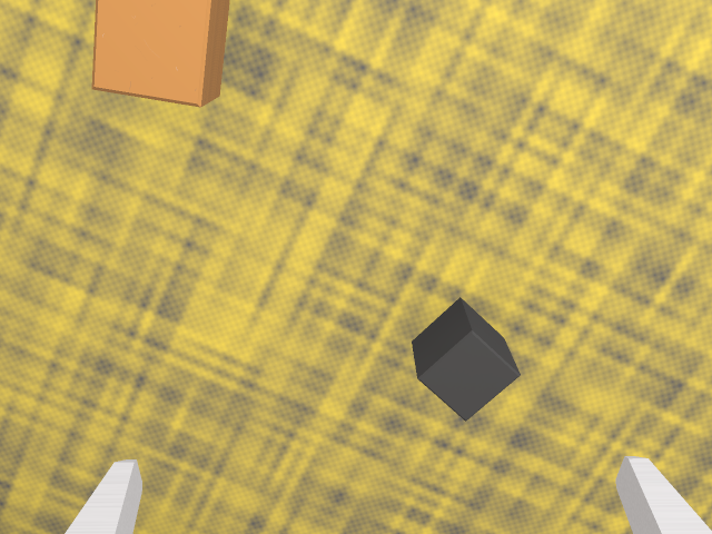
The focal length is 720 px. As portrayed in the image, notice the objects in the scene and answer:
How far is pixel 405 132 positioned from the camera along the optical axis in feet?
0.62

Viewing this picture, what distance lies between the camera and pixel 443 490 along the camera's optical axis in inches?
8.95

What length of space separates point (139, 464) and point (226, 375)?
0.143ft

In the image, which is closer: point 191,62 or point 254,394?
point 191,62

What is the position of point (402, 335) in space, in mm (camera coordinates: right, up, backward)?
(13, -20, -210)

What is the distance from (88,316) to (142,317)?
1.6 centimetres

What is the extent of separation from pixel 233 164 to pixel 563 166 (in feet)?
0.29

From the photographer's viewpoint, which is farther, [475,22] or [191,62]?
[475,22]

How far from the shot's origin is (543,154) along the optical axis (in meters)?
0.19

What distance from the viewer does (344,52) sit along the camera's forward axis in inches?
7.22

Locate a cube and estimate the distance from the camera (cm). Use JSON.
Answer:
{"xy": [160, 49], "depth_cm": 15.9}

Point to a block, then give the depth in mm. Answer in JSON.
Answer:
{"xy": [463, 359], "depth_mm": 186}

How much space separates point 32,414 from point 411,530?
4.93 inches

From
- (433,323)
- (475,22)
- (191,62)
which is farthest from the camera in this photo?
(433,323)

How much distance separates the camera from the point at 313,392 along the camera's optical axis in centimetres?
21.6

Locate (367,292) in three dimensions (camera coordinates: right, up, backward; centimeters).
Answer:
(0.3, -0.7, -20.5)

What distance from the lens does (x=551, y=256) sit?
0.661 ft

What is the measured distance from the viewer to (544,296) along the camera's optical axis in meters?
0.20

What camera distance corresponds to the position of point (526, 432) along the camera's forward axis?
0.22m
